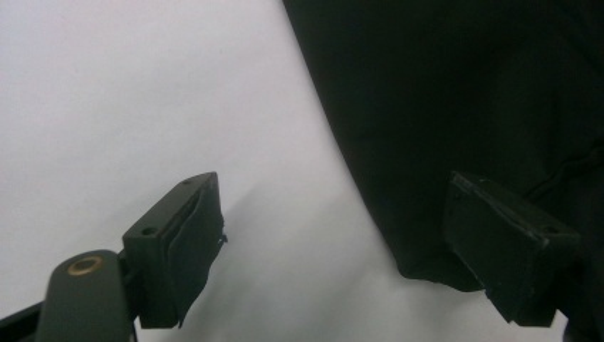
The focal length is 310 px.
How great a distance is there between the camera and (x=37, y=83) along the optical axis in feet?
0.427

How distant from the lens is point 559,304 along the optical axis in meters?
0.062

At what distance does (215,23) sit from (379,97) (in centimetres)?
9.1

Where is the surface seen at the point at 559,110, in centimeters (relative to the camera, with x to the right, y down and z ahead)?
(10.6, -2.5, 12.6)

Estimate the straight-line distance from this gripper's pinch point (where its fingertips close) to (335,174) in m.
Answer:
0.018

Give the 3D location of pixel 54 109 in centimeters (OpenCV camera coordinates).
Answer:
(-10.2, -2.6, 12.7)

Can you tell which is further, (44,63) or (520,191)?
(44,63)

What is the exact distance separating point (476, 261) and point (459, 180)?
0.074 feet

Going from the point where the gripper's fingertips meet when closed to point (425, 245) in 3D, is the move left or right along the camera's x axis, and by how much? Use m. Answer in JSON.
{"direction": "right", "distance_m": 0.030}

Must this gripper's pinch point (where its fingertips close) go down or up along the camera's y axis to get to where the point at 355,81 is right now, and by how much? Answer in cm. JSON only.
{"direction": "up", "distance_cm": 4.6}

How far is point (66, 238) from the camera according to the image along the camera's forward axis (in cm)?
10.8

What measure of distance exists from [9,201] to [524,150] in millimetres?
193

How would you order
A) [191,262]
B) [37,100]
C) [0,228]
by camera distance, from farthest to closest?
[37,100] → [0,228] → [191,262]

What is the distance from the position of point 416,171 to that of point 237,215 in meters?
0.069

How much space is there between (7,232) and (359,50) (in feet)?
0.502

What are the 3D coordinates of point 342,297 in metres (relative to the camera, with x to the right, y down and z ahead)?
(0.014, 0.045, 0.111)

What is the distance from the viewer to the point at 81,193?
115mm

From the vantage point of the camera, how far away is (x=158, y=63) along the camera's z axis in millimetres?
142

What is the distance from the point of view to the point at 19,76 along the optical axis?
0.131 meters

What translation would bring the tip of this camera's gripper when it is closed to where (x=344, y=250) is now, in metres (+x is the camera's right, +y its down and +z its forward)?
(0.006, 0.022, 0.004)

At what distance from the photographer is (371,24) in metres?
0.147

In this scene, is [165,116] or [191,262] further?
[165,116]

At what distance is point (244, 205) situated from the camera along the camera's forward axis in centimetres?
12.0

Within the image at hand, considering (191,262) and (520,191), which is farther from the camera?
(520,191)

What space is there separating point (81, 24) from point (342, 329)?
17.5 cm

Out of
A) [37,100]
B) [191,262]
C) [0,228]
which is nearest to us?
[191,262]

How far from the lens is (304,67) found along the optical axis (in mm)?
150
